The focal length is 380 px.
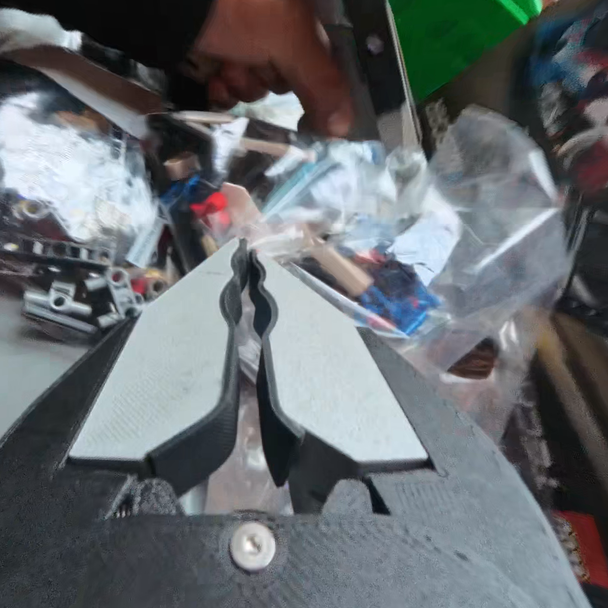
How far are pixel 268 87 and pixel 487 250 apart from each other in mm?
150

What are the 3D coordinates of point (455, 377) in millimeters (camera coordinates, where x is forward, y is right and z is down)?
(226, 81, 40)

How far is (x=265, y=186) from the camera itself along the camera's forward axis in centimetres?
17.0

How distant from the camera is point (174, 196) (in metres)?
0.162

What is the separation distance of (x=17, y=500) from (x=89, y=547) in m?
0.017

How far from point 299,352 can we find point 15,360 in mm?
120

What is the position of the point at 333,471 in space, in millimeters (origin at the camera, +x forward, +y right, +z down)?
(69, 4, 29)

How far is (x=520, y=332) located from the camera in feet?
0.817

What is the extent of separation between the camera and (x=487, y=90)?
315 millimetres

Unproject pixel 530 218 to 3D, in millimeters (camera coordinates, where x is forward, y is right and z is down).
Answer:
(239, 128, -51)

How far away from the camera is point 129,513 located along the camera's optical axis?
0.056 metres

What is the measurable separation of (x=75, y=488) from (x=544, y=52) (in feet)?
1.222

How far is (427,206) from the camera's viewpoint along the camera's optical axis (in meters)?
0.219

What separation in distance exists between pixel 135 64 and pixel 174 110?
0.044 metres

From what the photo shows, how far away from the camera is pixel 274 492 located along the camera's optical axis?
0.190m

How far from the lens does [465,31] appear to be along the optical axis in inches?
12.59

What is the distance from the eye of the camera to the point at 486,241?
229 millimetres
